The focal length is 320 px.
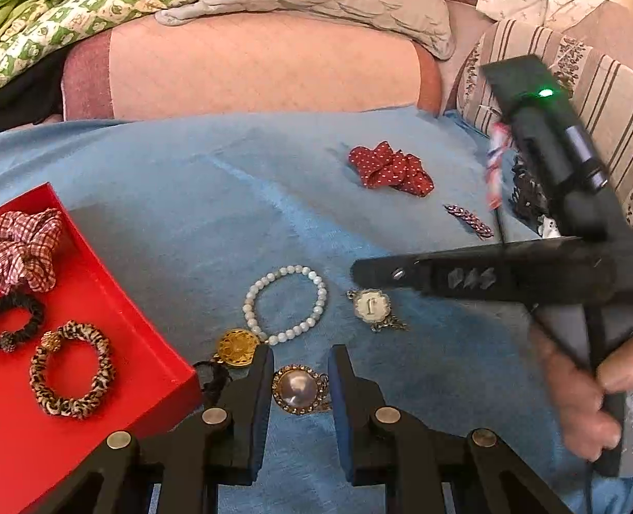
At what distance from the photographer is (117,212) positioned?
0.243 m

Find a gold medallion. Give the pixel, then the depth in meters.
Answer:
(237, 347), 0.172 meters

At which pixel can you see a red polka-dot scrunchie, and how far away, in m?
(390,169), 0.325 m

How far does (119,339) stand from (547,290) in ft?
0.694

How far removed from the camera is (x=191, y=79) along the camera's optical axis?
17.32 inches

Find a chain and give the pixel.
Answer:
[372, 307]

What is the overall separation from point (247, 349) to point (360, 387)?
9.6 centimetres

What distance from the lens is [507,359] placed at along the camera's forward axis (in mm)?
199

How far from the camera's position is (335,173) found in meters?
0.355

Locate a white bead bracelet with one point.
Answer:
(285, 304)

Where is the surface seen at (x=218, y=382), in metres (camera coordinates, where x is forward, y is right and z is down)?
(0.151, -0.051, 0.065)

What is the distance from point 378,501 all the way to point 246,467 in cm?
10.2

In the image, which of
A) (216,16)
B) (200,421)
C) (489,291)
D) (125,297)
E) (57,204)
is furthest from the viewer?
(216,16)

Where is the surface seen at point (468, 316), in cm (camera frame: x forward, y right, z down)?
(22.6, 12.0, 4.5)

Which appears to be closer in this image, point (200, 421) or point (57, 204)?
point (200, 421)

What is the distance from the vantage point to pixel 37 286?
15.2 centimetres

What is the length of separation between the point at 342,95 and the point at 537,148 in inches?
21.72

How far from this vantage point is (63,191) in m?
0.251

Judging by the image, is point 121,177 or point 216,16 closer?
point 121,177

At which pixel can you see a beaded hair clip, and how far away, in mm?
(468, 220), 331 mm

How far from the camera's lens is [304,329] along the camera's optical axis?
19.3cm

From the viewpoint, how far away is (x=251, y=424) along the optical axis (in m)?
0.076

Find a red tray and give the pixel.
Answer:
[133, 319]
